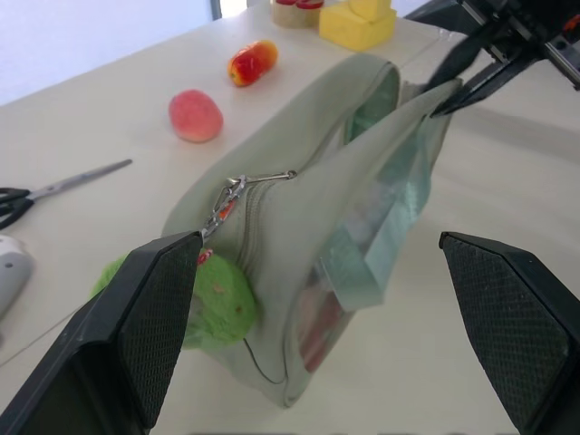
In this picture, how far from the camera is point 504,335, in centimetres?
7.4 centimetres
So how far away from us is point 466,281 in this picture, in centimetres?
9.0 centimetres
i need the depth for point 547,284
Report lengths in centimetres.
6.8 centimetres
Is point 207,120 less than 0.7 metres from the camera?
yes
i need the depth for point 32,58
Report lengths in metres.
0.689 metres
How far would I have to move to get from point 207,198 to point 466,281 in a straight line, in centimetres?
10.4 centimetres
